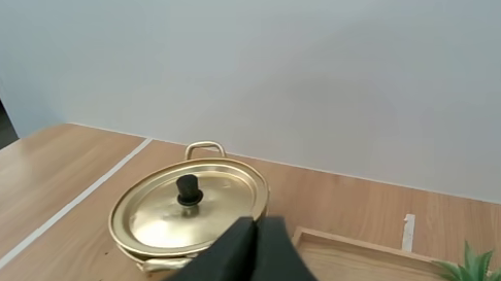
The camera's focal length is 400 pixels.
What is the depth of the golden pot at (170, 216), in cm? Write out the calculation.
True span ≈ 17.0 cm
Edges: (125, 252), (247, 165)
Span in pixels = sqrt((247 - 125)^2 + (252 - 165)^2) = 150 px
Depth = focal length * true span / span in pixels = 400 * 17.0 / 150 = 45.3 cm
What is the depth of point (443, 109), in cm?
50.8
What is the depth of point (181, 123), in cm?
65.6
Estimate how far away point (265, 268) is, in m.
0.083
